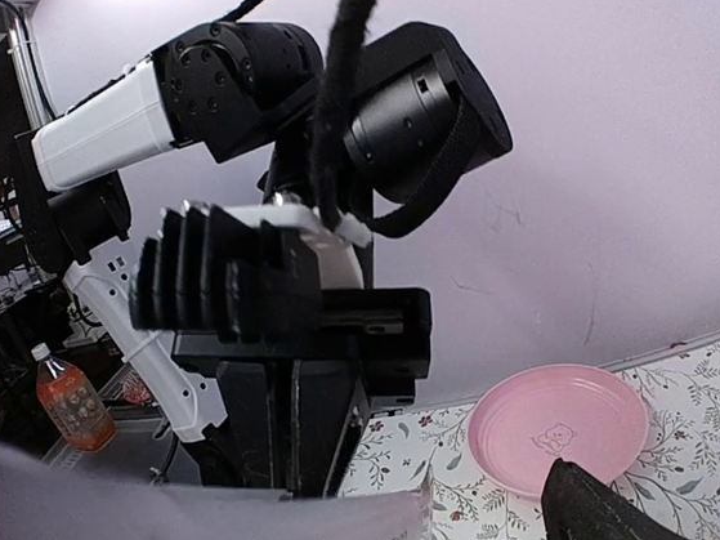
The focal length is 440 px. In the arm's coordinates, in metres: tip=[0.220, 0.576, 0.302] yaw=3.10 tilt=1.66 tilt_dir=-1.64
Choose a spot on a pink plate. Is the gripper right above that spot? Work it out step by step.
Pink plate: at (568, 411)
Spot straight below the gripper: (362, 497)
Offset right in the picture ≈ 0.172 m
Offset up in the picture ≈ 0.293 m
Picture right, in the arm's axes = (cos(yaw), sin(yaw)) = (cos(3.10), sin(3.10)) = (-0.999, 0.042)
Picture up, in the arm's axes = (-sin(yaw), cos(yaw)) = (-0.042, -0.999)
Move = offset right · picture right + offset up · picture up = 0.172 · (-0.999, 0.042) + 0.293 · (-0.042, -0.999) = (-0.184, -0.285) m
Goal = tip + move = (0.220, 0.576) + (-0.184, -0.285) = (0.036, 0.291) m
Length of the move = √((-0.184)² + (-0.285)²) = 0.339 m
Lined up (within 0.02 m)? 0.339 ≥ 0.02, so no
